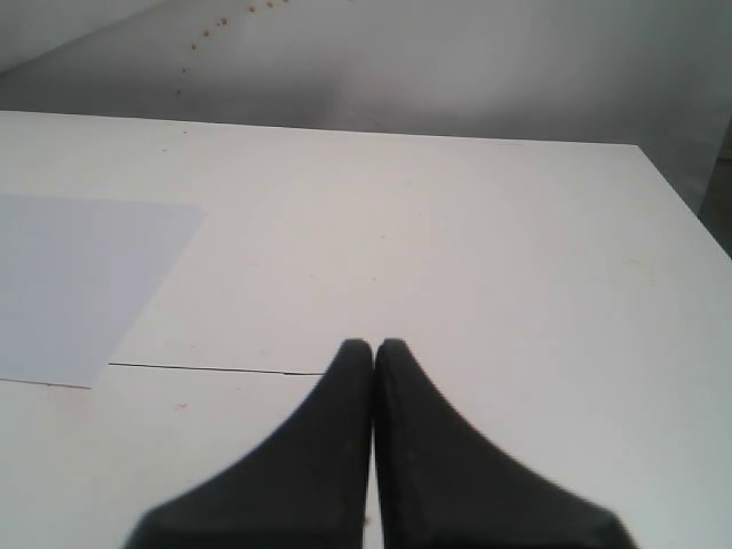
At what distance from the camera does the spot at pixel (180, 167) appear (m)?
From where the picture was taken, the spot at pixel (180, 167) is about 0.575 m away.

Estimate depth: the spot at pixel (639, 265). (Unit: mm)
In this image, the depth of the spot at pixel (639, 265) is roughly 457 mm.

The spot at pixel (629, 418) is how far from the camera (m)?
The camera sees the spot at pixel (629, 418) at a depth of 0.330 m.

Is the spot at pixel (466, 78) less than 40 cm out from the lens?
nope

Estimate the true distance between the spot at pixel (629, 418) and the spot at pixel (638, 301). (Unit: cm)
The Euclidean distance from the spot at pixel (629, 418) to the spot at pixel (638, 301) measures 11.8 cm.

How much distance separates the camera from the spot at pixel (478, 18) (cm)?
The z-distance from the camera to the spot at pixel (478, 18) is 64.1 cm.

